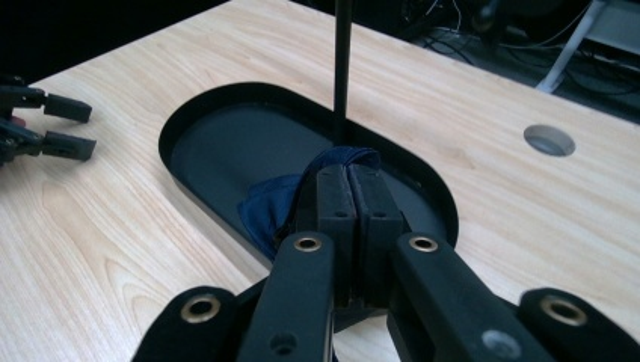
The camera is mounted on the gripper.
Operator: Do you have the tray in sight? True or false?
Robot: True
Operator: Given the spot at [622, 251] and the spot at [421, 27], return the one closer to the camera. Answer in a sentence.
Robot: Between the spot at [622, 251] and the spot at [421, 27], the lens is nearest to the spot at [622, 251].
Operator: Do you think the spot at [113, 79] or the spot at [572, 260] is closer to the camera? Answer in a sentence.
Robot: Of the spot at [113, 79] and the spot at [572, 260], the lower depth value goes to the spot at [572, 260].
